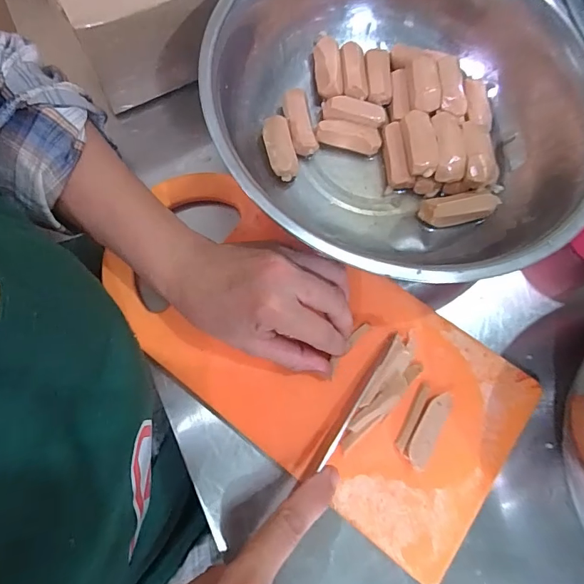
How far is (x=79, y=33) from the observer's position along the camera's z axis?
9.98 inches

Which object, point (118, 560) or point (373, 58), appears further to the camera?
point (373, 58)

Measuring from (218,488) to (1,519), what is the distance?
14.0 centimetres

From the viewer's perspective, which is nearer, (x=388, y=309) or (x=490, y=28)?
(x=388, y=309)

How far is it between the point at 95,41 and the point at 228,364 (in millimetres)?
233

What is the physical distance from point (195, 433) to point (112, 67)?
0.861ft

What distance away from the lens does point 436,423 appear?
283 millimetres

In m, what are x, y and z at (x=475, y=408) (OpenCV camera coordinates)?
(0.117, 0.074, 0.294)

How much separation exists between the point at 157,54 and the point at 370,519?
34.0 cm

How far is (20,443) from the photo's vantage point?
0.175m

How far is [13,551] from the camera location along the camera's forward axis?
16.1 centimetres

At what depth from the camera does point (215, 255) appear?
259 millimetres

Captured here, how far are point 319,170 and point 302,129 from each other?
0.034 m

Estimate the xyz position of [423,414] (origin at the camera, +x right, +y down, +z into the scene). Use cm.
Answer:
(8.2, 7.6, 28.4)

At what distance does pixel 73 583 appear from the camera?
178mm

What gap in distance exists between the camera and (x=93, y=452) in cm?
20.0

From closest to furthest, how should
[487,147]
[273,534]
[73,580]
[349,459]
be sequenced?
[73,580]
[273,534]
[349,459]
[487,147]

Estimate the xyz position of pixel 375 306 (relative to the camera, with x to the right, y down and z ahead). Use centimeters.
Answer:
(5.7, 0.9, 30.4)

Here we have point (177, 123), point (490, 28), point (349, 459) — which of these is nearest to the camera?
point (349, 459)

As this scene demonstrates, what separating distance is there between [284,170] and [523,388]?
219mm

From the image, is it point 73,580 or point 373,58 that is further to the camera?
point 373,58

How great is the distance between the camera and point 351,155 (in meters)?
0.333

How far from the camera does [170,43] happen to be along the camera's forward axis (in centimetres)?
28.8
